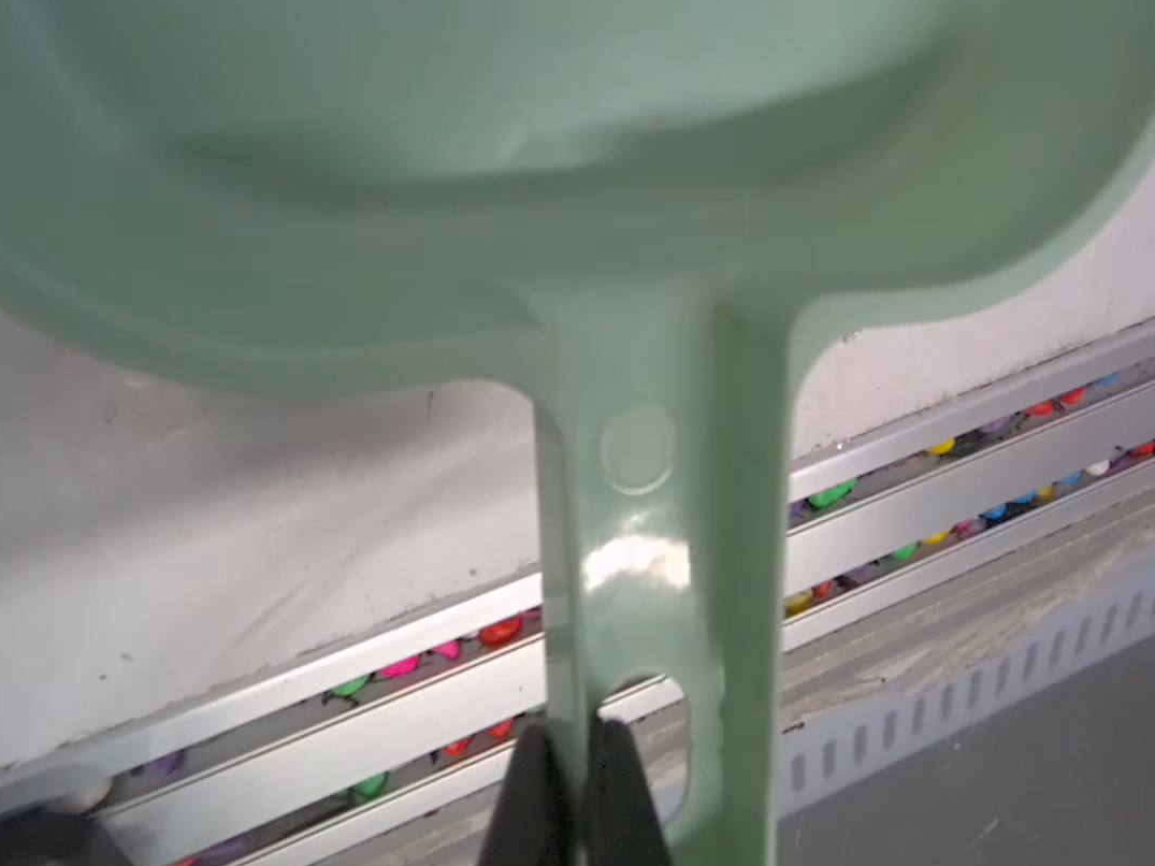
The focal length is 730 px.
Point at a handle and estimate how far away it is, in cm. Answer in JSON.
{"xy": [664, 407], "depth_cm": 8.0}
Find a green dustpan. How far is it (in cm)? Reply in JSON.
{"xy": [578, 62], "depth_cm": 9.7}
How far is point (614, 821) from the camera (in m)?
0.076
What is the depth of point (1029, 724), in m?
0.259
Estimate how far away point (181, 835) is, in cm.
15.7
